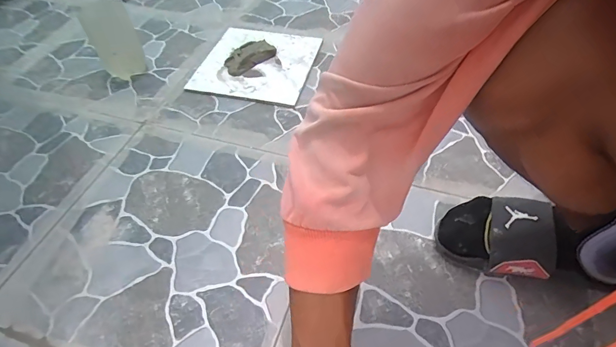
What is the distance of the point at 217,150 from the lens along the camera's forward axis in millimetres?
662

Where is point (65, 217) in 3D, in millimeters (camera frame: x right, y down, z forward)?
(-373, 68, 572)

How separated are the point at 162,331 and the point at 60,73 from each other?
586 millimetres

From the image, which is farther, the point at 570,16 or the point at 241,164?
the point at 241,164

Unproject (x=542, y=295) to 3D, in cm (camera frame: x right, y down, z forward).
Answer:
(30.6, 15.9, 48.4)

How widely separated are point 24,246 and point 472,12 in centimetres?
63.9

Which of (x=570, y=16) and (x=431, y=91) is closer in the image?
(x=570, y=16)

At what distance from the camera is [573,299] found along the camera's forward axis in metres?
0.483

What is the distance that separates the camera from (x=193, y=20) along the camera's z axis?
35.25 inches

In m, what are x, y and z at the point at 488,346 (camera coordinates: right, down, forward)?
(0.222, 0.213, 0.457)

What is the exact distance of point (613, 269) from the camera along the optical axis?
39.4 centimetres

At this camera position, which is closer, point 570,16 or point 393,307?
point 570,16

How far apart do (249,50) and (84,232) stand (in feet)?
1.602

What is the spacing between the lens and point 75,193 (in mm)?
597

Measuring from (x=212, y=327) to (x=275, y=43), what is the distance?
624mm

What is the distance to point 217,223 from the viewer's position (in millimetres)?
569

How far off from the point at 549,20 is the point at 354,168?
0.143 m

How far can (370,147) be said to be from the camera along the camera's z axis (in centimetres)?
26.6

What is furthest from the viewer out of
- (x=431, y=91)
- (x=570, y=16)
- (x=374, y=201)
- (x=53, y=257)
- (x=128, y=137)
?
(x=128, y=137)

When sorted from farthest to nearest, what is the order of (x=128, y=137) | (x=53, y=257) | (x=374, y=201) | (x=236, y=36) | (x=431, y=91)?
(x=236, y=36), (x=128, y=137), (x=53, y=257), (x=374, y=201), (x=431, y=91)

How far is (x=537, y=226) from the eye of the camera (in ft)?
1.562

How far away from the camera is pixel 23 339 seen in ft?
1.525

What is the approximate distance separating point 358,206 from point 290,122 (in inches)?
17.82
